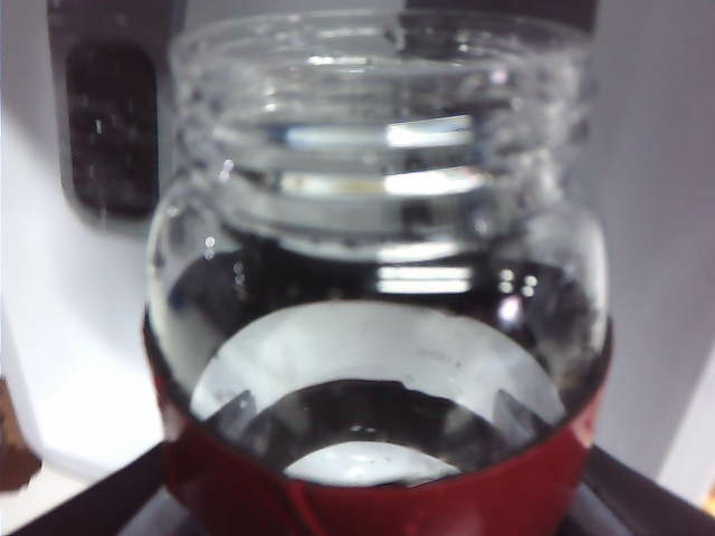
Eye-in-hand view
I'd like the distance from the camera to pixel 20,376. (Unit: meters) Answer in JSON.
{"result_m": 0.210}
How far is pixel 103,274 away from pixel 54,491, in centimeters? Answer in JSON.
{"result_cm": 10.4}
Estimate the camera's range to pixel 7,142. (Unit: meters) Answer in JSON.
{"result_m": 0.176}
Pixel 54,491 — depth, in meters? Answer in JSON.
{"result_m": 0.231}
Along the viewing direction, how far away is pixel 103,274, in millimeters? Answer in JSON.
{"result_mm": 218}
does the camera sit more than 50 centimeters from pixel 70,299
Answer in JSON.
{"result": false}
